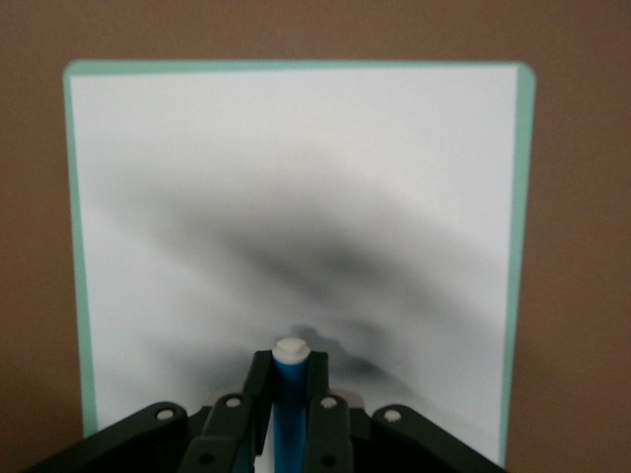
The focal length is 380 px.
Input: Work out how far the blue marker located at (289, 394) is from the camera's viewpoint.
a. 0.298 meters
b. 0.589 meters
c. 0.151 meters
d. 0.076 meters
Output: c. 0.151 meters
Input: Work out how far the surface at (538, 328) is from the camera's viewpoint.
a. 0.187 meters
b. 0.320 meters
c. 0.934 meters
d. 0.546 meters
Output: a. 0.187 meters
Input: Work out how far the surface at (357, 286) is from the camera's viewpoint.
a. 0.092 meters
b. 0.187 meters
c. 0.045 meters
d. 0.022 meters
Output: b. 0.187 meters
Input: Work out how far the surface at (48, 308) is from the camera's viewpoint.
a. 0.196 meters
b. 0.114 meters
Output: a. 0.196 meters
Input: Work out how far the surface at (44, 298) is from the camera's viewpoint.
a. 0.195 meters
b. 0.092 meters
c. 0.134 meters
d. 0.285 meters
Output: a. 0.195 meters
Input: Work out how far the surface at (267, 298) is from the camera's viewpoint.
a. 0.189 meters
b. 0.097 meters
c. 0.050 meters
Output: a. 0.189 meters
